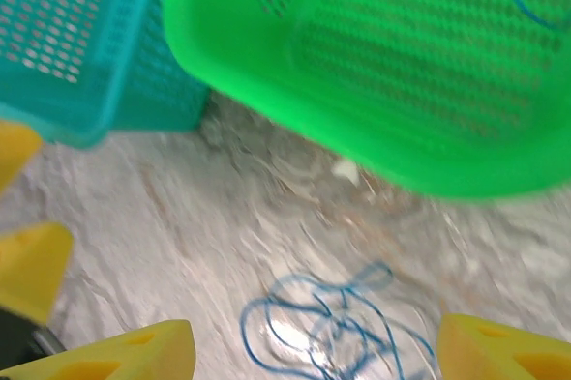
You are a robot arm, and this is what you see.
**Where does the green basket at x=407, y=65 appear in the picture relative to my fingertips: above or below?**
above

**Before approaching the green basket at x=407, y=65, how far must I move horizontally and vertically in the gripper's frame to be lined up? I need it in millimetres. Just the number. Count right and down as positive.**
65, -41

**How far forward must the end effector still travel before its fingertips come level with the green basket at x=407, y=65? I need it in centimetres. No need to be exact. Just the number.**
20

